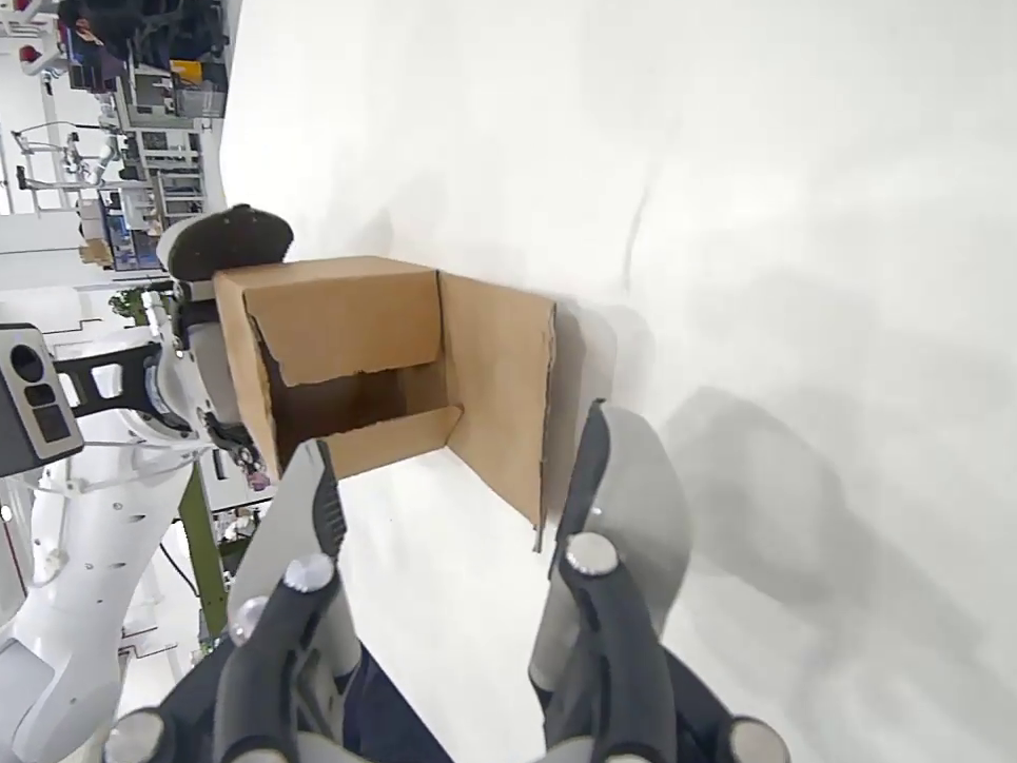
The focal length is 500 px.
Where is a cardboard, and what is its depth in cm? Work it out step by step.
Position in the image: (389, 362)
Endpoints: (365, 470), (406, 263)
Size in pixels = √((406 - 365)² + (470 - 263)²) = 211 px
Physical size ≈ 8.4 cm
Distance = focal length × physical size / size in pixels = 500 × 8.4 / 211 = 19.9 cm
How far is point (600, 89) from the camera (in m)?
0.12
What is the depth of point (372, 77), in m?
0.23
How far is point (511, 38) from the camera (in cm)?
14.2
